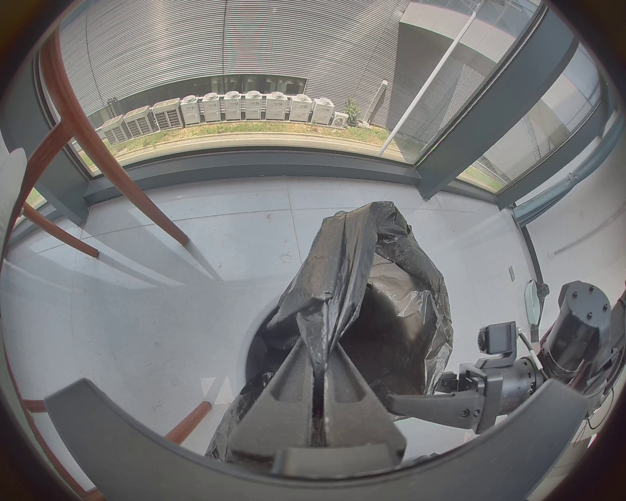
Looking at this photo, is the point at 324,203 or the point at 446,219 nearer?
the point at 324,203

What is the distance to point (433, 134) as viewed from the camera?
531 millimetres

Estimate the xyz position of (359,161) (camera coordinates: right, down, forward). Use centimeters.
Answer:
(17.8, -34.0, 59.2)

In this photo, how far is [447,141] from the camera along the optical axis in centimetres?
51.7

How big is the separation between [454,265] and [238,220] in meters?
0.87

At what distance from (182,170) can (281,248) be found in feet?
1.26

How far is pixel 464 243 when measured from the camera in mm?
705

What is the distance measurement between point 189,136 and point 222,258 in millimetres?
387

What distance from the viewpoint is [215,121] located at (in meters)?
0.37

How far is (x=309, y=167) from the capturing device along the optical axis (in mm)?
528

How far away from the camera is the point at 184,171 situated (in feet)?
1.32

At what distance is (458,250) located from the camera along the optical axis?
666 mm

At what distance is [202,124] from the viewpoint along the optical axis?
1.184 feet

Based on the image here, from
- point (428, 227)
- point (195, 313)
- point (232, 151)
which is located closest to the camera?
point (195, 313)

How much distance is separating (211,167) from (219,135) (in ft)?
0.35

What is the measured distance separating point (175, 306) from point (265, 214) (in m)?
0.34

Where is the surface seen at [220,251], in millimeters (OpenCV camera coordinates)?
(-237, 1, 407)

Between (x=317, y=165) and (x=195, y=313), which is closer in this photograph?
(x=195, y=313)

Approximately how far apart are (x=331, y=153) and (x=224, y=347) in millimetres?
686

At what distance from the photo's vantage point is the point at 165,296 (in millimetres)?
329

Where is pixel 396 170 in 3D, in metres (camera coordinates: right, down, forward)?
(0.362, -0.346, 0.644)

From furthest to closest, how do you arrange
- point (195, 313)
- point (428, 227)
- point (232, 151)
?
point (428, 227), point (232, 151), point (195, 313)

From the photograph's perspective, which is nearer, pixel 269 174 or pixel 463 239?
pixel 269 174
